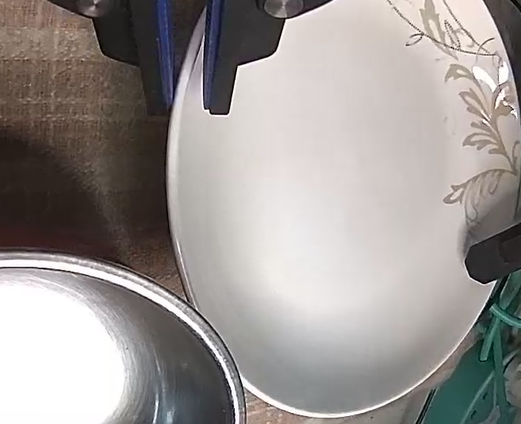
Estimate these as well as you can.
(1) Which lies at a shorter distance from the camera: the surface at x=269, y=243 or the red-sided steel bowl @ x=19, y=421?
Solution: The red-sided steel bowl @ x=19, y=421
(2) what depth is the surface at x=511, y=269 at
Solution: About 19.2 cm
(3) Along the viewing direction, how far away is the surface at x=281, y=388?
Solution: About 15.6 cm
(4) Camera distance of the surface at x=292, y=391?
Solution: About 15.8 cm
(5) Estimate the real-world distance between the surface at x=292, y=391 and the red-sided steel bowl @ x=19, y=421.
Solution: About 8.9 cm
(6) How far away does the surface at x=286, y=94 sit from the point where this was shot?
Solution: About 16.6 cm
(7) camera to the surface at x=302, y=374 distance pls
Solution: About 16.6 cm
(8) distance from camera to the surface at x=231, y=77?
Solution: About 10.7 cm
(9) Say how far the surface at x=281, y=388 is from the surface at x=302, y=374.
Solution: About 1.3 cm
